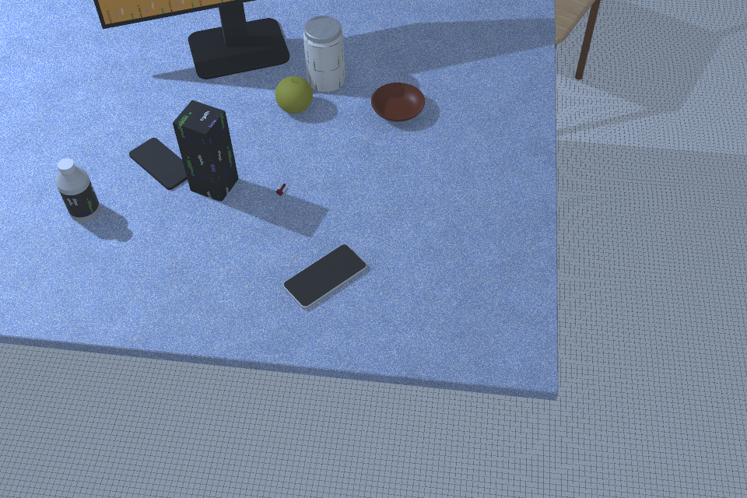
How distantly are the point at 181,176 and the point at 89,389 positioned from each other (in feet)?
3.249

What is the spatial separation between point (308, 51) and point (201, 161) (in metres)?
0.376

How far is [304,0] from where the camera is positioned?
216.5 centimetres

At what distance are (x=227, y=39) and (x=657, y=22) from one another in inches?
83.64

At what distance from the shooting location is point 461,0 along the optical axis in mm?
2159

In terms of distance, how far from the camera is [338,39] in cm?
186.2

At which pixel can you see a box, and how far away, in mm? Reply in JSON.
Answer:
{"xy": [206, 150], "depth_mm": 1648}

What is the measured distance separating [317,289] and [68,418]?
118.9cm

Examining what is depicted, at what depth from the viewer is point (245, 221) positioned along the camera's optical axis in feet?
5.681

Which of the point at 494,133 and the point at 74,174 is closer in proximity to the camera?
the point at 74,174

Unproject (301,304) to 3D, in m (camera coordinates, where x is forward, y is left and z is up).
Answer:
(1.599, 0.133, -0.103)

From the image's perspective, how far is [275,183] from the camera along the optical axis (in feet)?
5.883

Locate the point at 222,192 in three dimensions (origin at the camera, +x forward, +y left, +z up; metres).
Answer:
(1.750, 0.306, 0.114)

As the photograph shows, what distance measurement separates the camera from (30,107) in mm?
1938

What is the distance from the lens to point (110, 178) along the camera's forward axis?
180.5 cm

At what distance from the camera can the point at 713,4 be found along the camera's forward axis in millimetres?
3553

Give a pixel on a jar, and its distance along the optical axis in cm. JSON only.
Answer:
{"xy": [324, 54], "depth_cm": 186.5}

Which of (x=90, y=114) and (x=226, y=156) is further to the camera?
(x=90, y=114)

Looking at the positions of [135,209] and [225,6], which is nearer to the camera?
[135,209]
